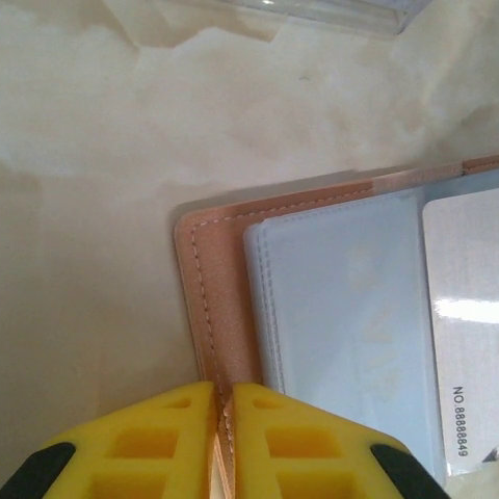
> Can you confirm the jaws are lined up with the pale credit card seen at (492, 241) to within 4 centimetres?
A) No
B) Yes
A
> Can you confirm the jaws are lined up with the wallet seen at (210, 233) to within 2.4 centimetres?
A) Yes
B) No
B
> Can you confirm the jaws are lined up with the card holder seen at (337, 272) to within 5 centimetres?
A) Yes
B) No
A
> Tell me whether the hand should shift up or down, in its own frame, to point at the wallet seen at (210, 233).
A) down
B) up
B
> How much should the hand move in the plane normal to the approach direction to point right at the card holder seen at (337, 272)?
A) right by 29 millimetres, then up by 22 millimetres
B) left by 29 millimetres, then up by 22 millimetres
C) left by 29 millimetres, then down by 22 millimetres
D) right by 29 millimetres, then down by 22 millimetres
A
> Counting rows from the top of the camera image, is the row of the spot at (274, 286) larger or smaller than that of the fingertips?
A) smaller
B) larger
A
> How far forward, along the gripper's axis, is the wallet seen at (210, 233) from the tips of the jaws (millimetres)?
16 millimetres
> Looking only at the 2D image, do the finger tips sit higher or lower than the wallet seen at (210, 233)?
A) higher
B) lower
B
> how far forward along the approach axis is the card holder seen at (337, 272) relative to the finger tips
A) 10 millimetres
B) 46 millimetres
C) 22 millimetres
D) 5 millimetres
C
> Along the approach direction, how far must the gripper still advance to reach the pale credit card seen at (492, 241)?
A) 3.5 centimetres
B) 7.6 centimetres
A
